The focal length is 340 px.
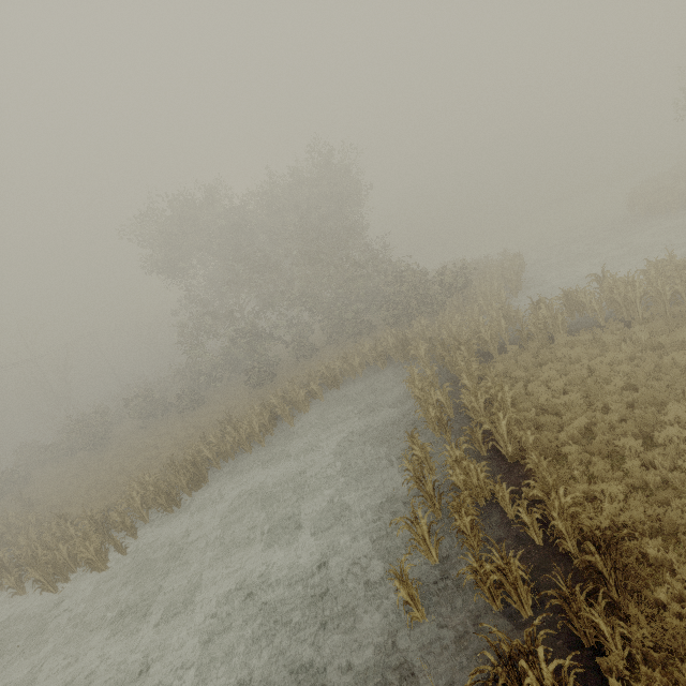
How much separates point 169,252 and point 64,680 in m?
25.7

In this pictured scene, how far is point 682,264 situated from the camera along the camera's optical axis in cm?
1350

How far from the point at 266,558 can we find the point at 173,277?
1002 inches

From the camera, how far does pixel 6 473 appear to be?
98.5ft

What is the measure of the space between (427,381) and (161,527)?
1325 centimetres

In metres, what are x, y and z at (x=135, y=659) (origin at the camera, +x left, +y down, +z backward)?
(5.60, 8.56, -9.27)

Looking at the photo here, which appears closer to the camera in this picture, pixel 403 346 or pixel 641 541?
pixel 641 541

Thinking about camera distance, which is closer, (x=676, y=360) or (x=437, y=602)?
(x=437, y=602)

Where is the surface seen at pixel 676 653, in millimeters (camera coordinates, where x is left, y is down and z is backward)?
(-4955, 4605, -5090)

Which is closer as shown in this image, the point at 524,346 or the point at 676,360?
the point at 676,360

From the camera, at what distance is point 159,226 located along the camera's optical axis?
90.1 ft

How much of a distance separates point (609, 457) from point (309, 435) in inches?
479

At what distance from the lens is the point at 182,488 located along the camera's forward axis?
52.0 ft

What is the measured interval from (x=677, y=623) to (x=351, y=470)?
9.33 m

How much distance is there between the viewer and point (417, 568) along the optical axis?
26.8 feet

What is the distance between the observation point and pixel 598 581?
593 centimetres

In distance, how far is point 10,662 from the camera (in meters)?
11.1

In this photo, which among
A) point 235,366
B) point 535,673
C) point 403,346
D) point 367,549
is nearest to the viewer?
point 535,673

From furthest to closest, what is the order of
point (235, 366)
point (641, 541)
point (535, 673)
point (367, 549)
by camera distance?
point (235, 366) → point (367, 549) → point (641, 541) → point (535, 673)

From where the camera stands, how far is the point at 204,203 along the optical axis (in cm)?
2877

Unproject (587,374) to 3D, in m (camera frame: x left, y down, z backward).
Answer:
(-8.40, 1.08, -11.77)
